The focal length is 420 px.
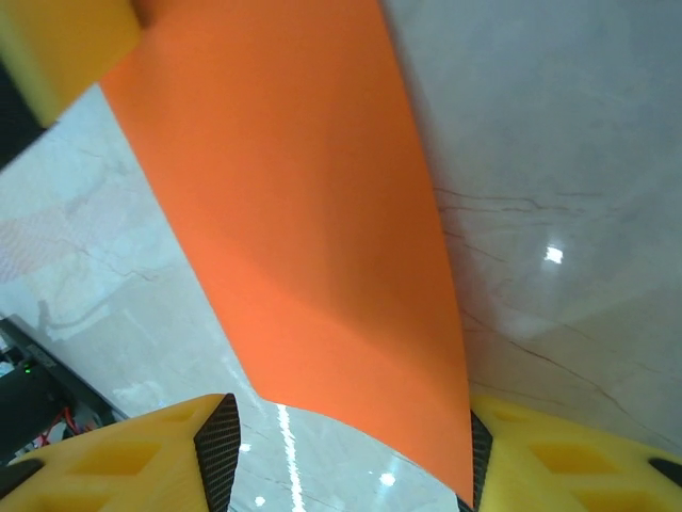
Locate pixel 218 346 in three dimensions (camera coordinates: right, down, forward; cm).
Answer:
(-4.5, 3.4, 16.0)

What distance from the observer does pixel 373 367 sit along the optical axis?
0.355 ft

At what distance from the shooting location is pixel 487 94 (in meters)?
0.06

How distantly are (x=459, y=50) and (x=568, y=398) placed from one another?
6.6 centimetres

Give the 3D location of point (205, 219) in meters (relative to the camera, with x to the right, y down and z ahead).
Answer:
(-0.039, -0.011, 0.123)

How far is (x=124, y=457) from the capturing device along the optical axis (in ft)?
0.23

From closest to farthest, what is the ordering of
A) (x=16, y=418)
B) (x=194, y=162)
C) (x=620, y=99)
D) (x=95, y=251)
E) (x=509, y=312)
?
(x=620, y=99) < (x=509, y=312) < (x=194, y=162) < (x=95, y=251) < (x=16, y=418)

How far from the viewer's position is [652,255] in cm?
6.1

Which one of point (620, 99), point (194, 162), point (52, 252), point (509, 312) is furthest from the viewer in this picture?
point (52, 252)

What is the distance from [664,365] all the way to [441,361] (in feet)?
0.13

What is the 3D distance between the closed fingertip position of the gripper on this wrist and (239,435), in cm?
2.5

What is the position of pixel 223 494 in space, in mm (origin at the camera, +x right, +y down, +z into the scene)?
(-23, 48, 84)

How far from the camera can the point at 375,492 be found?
140mm

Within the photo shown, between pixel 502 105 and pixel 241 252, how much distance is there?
8.0 cm

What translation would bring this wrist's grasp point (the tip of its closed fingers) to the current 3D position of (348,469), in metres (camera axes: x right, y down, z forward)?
(0.003, 0.038, 0.051)

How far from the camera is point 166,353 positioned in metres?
0.20

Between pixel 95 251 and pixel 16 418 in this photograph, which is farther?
pixel 16 418

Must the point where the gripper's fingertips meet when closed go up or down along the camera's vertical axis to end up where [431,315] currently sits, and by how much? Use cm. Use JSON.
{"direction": "up", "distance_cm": 2.3}

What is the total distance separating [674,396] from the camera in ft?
0.22

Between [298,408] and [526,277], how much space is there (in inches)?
3.76

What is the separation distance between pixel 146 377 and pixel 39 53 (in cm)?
19.6

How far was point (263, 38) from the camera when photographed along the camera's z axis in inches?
3.18

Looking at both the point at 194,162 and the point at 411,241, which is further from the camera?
the point at 194,162

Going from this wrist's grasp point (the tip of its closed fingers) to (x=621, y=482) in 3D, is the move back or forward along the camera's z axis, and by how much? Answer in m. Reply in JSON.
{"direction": "back", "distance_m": 0.036}

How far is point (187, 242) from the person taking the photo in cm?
13.7

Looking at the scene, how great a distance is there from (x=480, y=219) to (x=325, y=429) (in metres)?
0.10

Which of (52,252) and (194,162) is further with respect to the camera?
(52,252)
